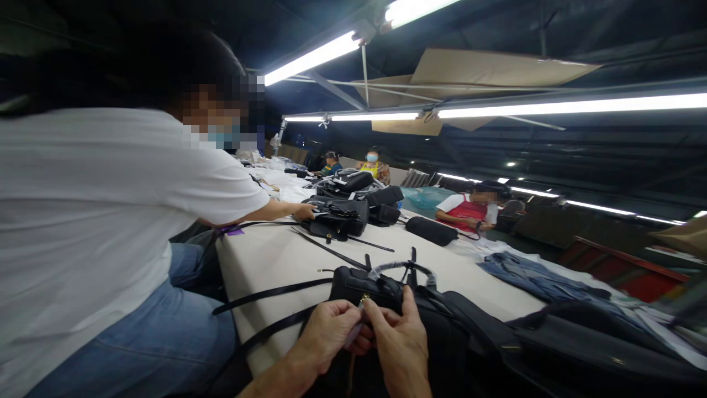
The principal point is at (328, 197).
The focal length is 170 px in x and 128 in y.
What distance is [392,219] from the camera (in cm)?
116.6

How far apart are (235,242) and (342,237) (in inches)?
17.22

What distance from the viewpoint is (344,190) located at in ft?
4.28

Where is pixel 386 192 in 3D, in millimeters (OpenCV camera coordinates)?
(401, -45, 1195)

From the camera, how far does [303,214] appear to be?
79.3 cm

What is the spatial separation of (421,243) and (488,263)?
0.32 meters

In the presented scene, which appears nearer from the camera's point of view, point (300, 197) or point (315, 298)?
point (315, 298)

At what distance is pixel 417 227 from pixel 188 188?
1.19 m

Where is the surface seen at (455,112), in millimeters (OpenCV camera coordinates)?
(921, -817, 1256)

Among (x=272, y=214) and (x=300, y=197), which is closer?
(x=272, y=214)

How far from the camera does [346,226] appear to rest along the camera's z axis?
795mm

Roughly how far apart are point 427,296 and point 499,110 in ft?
5.54

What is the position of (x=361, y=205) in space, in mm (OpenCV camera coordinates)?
(168, 54, 885)

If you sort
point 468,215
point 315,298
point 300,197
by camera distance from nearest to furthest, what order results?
1. point 315,298
2. point 300,197
3. point 468,215

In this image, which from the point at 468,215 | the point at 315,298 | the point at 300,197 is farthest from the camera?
the point at 468,215

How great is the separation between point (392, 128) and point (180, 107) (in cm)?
193.4

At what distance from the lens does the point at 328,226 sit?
85.9 centimetres

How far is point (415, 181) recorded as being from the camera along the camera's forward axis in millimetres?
3177

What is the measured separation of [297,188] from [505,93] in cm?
142.5

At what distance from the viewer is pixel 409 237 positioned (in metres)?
1.03

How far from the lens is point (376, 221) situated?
1067 millimetres

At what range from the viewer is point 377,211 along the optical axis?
1.03m
